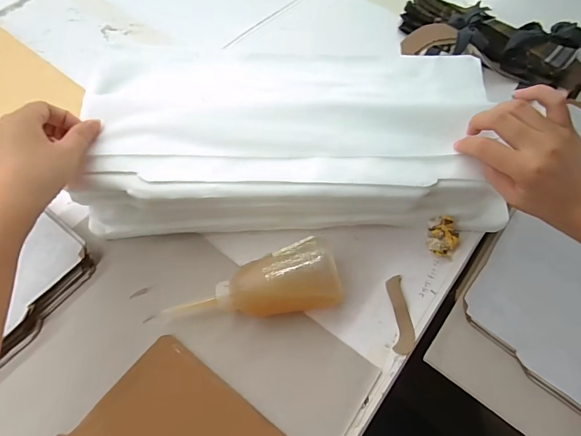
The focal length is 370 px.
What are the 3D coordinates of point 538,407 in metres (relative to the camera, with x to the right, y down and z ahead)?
(0.253, 0.192, 0.352)

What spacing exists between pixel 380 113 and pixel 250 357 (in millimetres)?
287

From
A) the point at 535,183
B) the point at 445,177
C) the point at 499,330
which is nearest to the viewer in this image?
the point at 535,183

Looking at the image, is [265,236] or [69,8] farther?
[69,8]

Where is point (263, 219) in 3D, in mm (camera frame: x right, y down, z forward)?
(-27, 2, 413)

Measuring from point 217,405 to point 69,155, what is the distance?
0.868 ft

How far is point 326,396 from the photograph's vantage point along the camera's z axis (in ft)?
1.131

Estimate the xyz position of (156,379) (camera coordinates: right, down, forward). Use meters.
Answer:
(-0.126, 0.155, 0.372)

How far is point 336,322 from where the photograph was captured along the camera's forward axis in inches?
14.89

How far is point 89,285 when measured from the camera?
1.355 feet

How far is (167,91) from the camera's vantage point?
0.427 metres

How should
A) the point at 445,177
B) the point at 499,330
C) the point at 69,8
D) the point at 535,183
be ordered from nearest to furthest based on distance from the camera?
the point at 535,183, the point at 445,177, the point at 499,330, the point at 69,8

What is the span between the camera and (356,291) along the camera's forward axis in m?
0.390

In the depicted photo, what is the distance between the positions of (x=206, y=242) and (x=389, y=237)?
20.7 cm

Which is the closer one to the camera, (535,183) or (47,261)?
(535,183)

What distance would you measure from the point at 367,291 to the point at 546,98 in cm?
24.7

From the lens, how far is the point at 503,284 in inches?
15.48

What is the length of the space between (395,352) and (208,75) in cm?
36.7

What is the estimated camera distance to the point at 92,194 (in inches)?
15.29

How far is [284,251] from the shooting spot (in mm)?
358

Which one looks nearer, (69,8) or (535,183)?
(535,183)

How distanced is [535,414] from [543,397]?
1.9 centimetres

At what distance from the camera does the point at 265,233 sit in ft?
1.392
